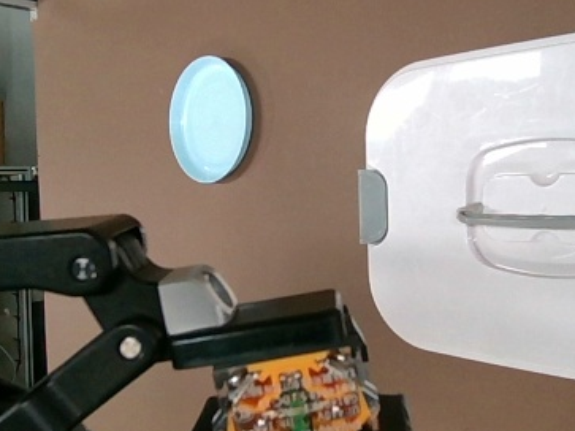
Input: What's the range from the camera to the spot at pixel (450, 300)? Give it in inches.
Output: around 19 in
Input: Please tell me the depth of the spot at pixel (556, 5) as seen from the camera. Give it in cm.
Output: around 55 cm
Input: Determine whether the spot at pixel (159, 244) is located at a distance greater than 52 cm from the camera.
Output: yes
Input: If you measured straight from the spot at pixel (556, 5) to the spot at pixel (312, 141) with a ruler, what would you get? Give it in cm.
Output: around 34 cm
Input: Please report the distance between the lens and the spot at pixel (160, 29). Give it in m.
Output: around 1.02 m
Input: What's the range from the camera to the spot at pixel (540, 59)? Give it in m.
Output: around 0.41 m
